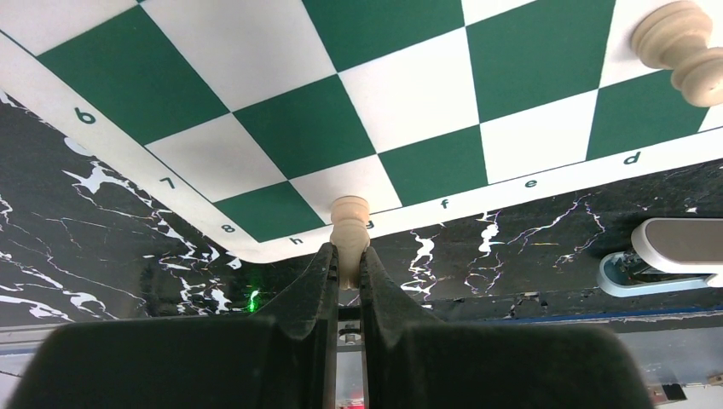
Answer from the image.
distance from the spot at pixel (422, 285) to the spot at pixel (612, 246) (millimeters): 111
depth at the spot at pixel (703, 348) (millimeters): 428
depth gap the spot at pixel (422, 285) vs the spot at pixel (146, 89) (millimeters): 131
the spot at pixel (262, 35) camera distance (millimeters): 97
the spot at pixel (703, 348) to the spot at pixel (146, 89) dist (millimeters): 603
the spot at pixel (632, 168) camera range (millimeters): 148
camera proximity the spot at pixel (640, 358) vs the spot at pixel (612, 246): spot at pixel (612, 246)
